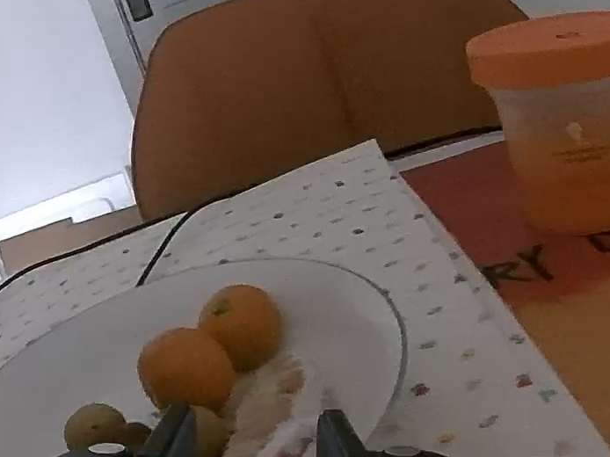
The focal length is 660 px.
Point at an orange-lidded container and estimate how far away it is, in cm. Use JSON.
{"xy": [560, 78], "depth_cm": 27.8}
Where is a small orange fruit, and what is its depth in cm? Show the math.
Pixel: (184, 367)
Endpoints: (137, 368), (234, 369)
Apparent size = √((234 - 137)² + (369 - 368)²) = 97 px
True size ≈ 4.0 cm
Distance from the camera = focal length · true size / apparent size = 660 · 4.0 / 97 = 27.2 cm
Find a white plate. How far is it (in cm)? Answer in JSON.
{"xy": [340, 320], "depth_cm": 27.1}
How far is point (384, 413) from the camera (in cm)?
19.3
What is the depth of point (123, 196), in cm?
171.8
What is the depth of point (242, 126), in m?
0.683
